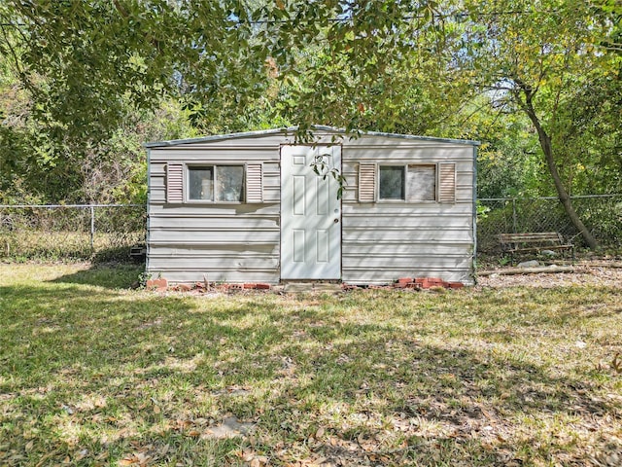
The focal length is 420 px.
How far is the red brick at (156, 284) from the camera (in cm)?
696.9
